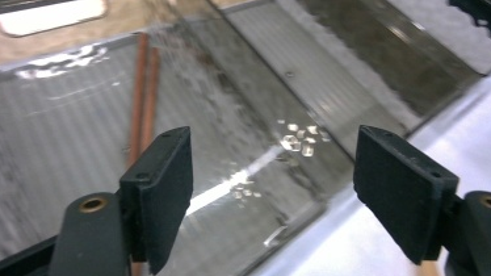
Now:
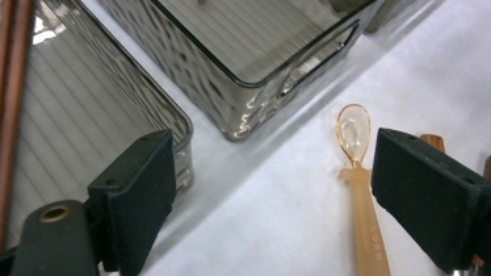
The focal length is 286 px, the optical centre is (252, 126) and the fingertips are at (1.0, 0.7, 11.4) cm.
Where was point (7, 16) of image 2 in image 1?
[140, 72]
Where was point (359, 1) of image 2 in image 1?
[426, 96]
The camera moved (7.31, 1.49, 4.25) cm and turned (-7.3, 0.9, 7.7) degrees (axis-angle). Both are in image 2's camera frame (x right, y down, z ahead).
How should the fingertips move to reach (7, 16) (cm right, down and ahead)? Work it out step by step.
In image 1: (140, 72)
Lens distortion: small
Without the rotation = (140, 72) rotated by (7.3, -0.9, -7.7) degrees = (122, 49)
Shift in x = 122 - 7 = 115 px
Pixels from centre = 122 - 252 = -130 px
Depth = (focal length × move right - pixels from centre × move ahead) / shift = (286 × 7.31 - (-130) × 4.25) / 115 = (2090.66 - (-552.5)) / 115 = 2643.16 / 115 = 23.0 cm
Right of the camera ≈ -19.9 cm
Down from the camera ≈ -9.0 cm
Offset = (right, down, depth) - fingertips = (-19.9, -9.0, 23.0) - (1.0, 0.7, 11.4) = (-20.9, -9.7, 11.6) cm
Between the fingers? no
